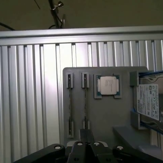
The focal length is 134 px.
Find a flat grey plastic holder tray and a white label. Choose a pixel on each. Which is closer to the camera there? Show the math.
Flat grey plastic holder tray: at (102, 115), depth ~ 31.8 cm
White label: at (156, 105), depth ~ 22.8 cm
Compare the depths: 22.8 < 31.8
Closer: white label
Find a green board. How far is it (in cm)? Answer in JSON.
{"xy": [85, 98], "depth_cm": 31.6}
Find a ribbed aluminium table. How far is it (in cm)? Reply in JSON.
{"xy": [28, 102], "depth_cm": 32.8}
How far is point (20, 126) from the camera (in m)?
0.32
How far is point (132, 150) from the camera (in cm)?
9.8
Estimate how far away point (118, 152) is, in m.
0.10
